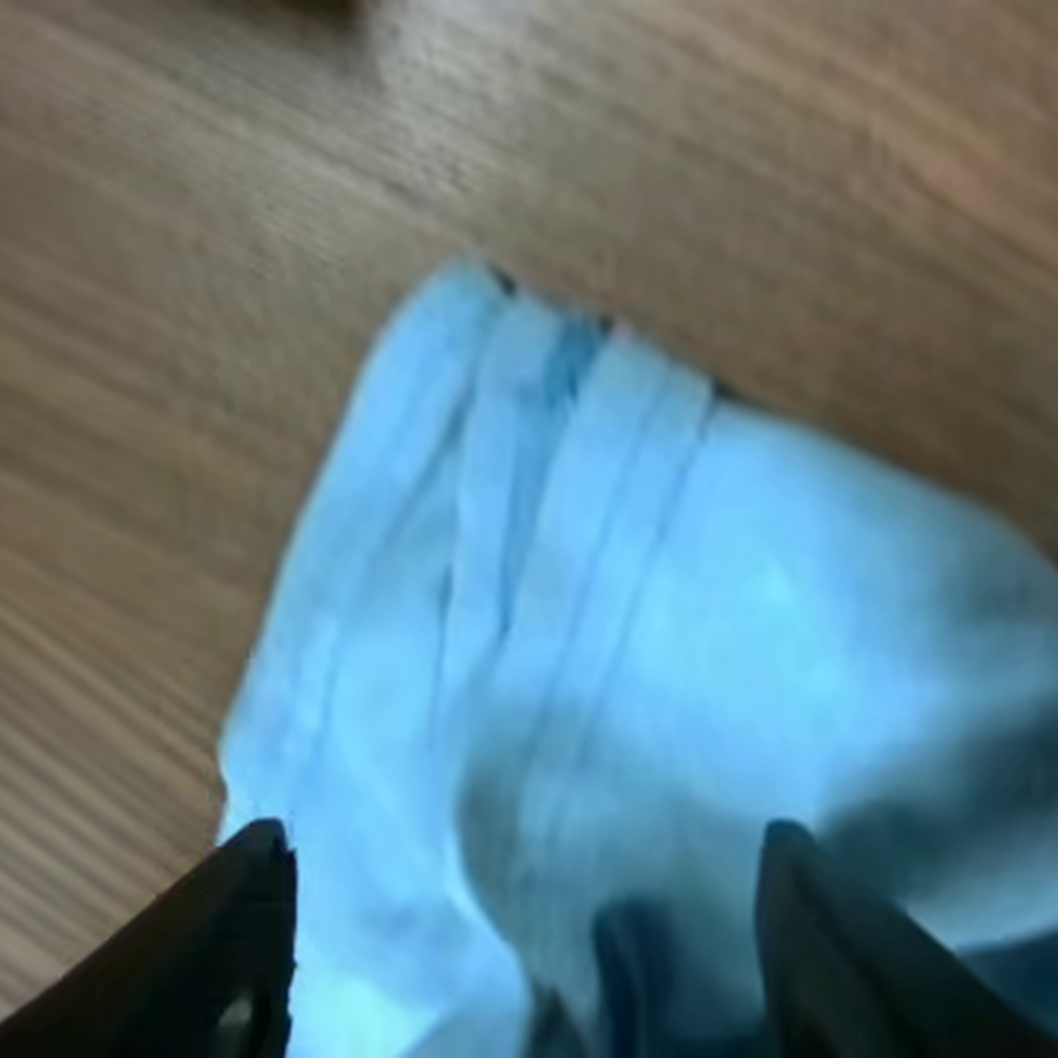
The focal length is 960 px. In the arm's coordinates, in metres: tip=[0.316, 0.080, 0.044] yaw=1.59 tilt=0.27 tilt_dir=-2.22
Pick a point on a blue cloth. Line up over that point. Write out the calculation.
Blue cloth: pixel (645, 630)
Going straight down, the gripper lands at: (590, 689)
Offset right in the picture: about 0.007 m
Offset up in the picture: about 0.009 m
Picture right, in the arm's axes = (cos(yaw), sin(yaw)) = (cos(1.59), sin(1.59)) = (-0.019, 1.000)
Picture up, in the arm's axes = (-sin(yaw), cos(yaw)) = (-1.000, -0.019)
Move = offset right * picture right + offset up * picture up = 0.007 * (-0.019, 1.000) + 0.009 * (-1.000, -0.019) = (-0.009, 0.007) m
New position = tip + move = (0.316, 0.080) + (-0.009, 0.007) = (0.307, 0.087) m
Length of the move = sqrt((-0.009)^2 + 0.007^2) = 0.011 m
Lined up already (within 0.02 m)? 0.011 < 0.02, so yes
